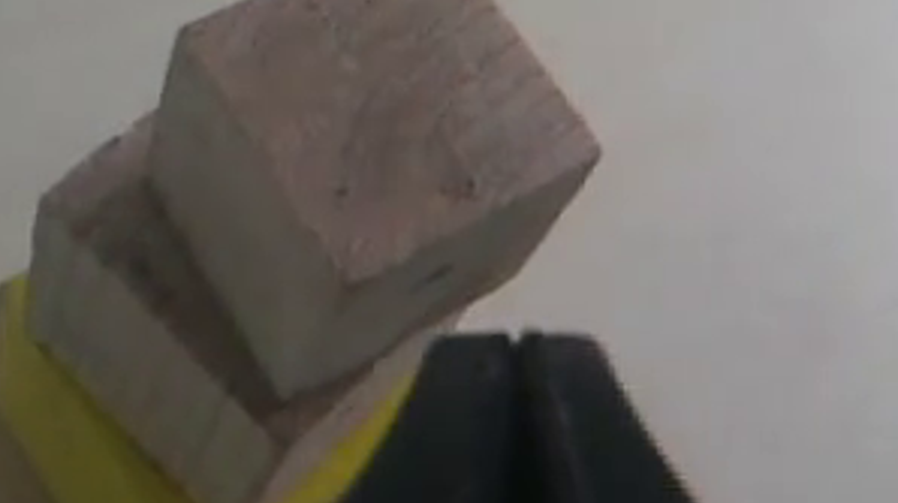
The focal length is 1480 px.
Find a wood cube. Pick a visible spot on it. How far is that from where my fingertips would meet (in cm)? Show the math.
Where the fingertips would meet: pixel (534, 445), depth ≈ 12.0 cm
Wood cube: pixel (369, 155), depth ≈ 17.4 cm
Forward = object depth - fingertip depth = 17.4 - 12.0 = 5.4 cm
Right of the fingertips ≈ -1.9 cm
Down from the fingertips ≈ -2.0 cm
Distance = sqrt(forward^2 + right^2 + down^2) = sqrt(5.4^2 + (-1.9)^2 + (-2.0)^2) = 6.1 cm
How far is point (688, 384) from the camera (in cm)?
42.9
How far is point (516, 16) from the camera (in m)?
0.482
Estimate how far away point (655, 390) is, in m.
0.425
